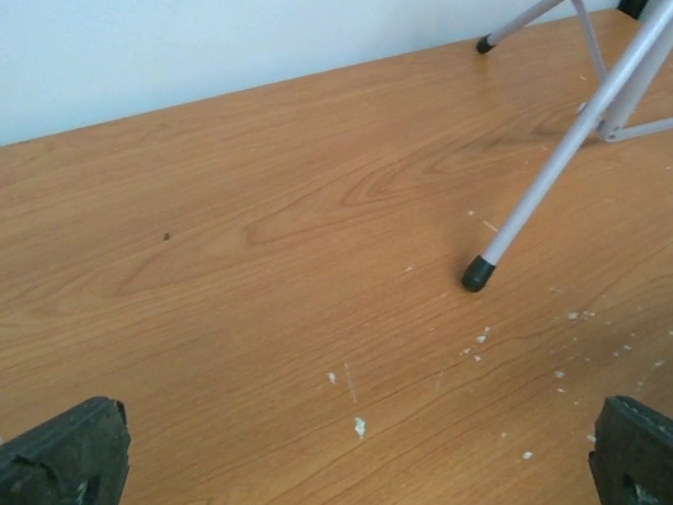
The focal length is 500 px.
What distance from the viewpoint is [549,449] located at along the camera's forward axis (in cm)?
31.9

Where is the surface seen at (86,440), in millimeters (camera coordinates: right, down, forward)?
(-41, 31, 83)

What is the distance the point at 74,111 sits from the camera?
0.49m

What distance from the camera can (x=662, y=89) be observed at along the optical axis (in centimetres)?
60.7

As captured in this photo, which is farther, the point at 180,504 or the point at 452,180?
the point at 452,180

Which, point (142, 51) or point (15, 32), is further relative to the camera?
point (142, 51)

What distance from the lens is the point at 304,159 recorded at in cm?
47.9

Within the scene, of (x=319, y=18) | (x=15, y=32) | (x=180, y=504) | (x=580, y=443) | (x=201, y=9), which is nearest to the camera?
(x=180, y=504)

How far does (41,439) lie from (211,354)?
0.916 ft

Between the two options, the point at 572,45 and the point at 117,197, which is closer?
the point at 117,197

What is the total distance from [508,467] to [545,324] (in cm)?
11.8

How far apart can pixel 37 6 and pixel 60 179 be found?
0.14m

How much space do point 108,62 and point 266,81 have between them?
0.544 ft

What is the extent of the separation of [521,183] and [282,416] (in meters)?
0.32

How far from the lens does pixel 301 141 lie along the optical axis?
1.625 ft

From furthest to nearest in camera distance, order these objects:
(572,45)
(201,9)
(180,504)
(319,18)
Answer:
(572,45), (319,18), (201,9), (180,504)

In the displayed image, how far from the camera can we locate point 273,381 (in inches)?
13.29

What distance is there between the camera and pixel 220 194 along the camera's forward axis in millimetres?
443

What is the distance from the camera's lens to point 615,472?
85mm

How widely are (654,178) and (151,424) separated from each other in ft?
1.69

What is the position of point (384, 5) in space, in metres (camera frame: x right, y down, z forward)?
(0.055, -0.284, 0.564)

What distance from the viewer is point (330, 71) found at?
579 millimetres

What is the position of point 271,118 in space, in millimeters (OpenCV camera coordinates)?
(-68, -139, 515)
